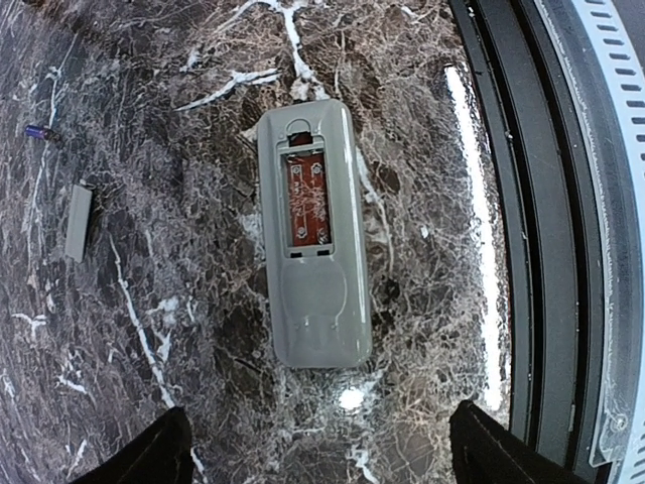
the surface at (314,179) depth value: 6.3in
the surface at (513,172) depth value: 6.1in
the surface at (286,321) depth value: 6.3in
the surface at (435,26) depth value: 6.5in
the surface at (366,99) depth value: 6.8in
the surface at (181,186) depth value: 7.8in
